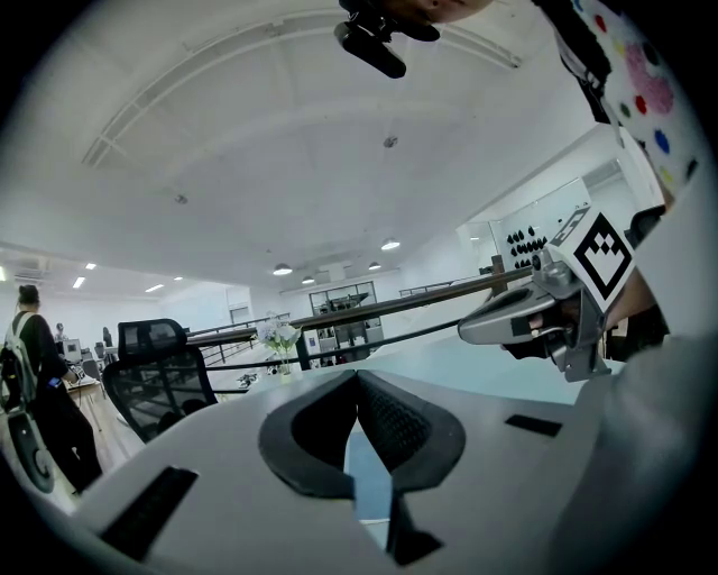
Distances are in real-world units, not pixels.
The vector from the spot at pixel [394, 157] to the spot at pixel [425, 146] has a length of 1.9 feet.
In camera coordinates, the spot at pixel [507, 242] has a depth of 11.4 feet.
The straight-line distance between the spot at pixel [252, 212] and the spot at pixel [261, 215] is 0.7 feet.
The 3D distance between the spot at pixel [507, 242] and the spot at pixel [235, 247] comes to 22.6 feet.
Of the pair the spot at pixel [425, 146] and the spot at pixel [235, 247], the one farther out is the spot at pixel [235, 247].
